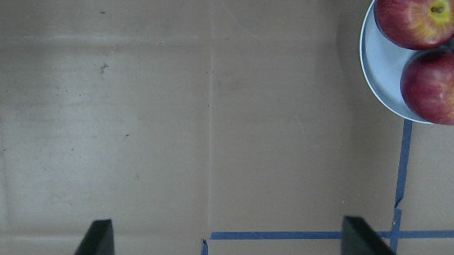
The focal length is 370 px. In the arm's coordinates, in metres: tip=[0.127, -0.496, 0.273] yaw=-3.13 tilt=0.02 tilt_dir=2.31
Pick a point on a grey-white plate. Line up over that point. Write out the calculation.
Grey-white plate: pixel (381, 71)
Spot straight below the gripper: (206, 115)
Gap right in the picture ≈ 0.195 m
Gap up in the picture ≈ 0.046 m
Picture right, in the arm's axes = (cos(yaw), sin(yaw)) = (cos(-3.13), sin(-3.13)) = (-1.000, -0.012)
Picture up, in the arm's axes = (-sin(yaw), cos(yaw)) = (0.012, -1.000)
Move = gap right × picture right + gap up × picture up = 0.195 × (-1.000, -0.012) + 0.046 × (0.012, -1.000) = (-0.194, -0.048) m
Goal = tip + move = (0.127, -0.496) + (-0.194, -0.048) = (-0.067, -0.544) m
Distance to move = √((-0.194)² + (-0.048)²) = 0.200 m
Lined up before the move (within 0.02 m)? 0.200 ≥ 0.02, so no
